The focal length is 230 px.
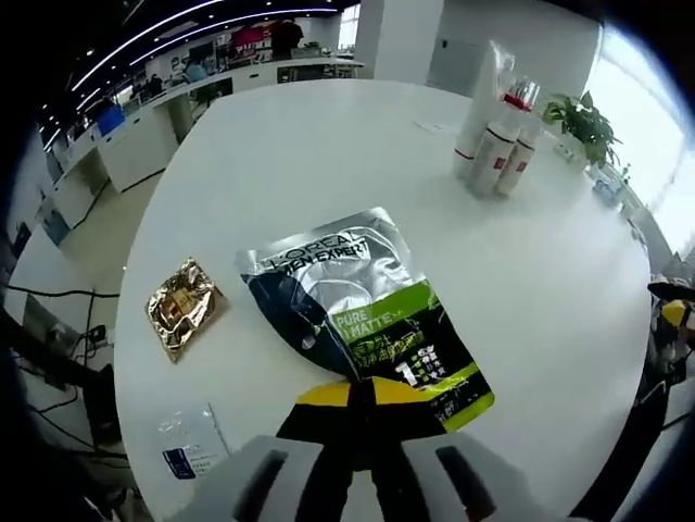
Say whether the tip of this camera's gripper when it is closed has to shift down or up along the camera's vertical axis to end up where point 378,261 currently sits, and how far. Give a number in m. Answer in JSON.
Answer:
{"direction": "up", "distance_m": 0.059}

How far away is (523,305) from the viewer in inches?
6.19

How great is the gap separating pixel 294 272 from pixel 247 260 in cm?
3.1

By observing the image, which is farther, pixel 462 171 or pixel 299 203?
pixel 462 171

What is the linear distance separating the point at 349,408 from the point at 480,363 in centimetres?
9.7

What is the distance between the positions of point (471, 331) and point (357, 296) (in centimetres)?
8.6

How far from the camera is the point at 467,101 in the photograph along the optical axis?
2.260 feet

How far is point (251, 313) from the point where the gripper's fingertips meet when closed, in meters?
0.071

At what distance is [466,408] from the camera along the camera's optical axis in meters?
0.101

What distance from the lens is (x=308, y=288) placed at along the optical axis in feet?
0.387

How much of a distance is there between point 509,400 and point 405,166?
25.7cm

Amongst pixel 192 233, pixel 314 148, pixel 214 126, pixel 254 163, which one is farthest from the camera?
pixel 214 126

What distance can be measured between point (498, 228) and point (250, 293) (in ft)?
0.781

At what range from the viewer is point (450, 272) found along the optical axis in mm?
168

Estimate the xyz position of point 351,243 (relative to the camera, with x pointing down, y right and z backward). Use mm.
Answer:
(-19, -4, -136)

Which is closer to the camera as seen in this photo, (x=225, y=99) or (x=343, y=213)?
(x=343, y=213)

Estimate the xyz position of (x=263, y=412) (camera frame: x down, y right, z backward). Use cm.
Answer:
(7.6, -5.2, -10.3)

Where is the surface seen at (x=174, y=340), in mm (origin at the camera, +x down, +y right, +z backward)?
(44, -124, -114)

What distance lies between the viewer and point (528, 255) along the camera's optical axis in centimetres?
19.1

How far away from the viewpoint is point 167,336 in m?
0.114

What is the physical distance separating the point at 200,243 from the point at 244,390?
128 mm

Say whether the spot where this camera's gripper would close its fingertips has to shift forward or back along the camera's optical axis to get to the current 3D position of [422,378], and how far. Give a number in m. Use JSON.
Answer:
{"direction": "back", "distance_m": 0.018}

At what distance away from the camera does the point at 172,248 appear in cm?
15.5

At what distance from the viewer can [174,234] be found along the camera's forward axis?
6.47 inches

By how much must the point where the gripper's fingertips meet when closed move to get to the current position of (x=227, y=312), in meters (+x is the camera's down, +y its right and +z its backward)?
(-0.026, -0.083, -0.007)

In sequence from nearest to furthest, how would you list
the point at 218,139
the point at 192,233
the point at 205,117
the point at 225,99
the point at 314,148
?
1. the point at 192,233
2. the point at 314,148
3. the point at 218,139
4. the point at 205,117
5. the point at 225,99
